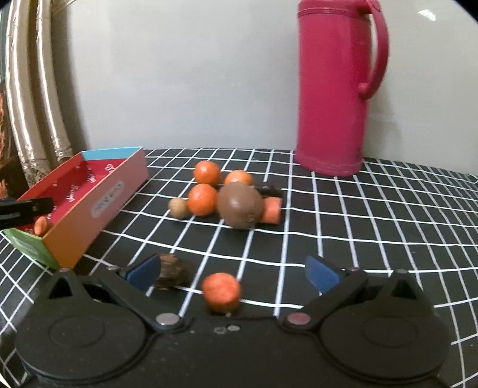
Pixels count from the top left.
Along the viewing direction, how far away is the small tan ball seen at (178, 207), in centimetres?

26.9 cm.

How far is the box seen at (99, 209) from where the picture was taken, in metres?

0.253 m.

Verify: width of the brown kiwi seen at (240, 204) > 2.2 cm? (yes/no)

Yes.

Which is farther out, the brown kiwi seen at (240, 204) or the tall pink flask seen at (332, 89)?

The tall pink flask.

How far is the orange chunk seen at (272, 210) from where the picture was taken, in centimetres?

24.7 cm.

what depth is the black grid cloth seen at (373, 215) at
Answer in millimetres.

261 mm.

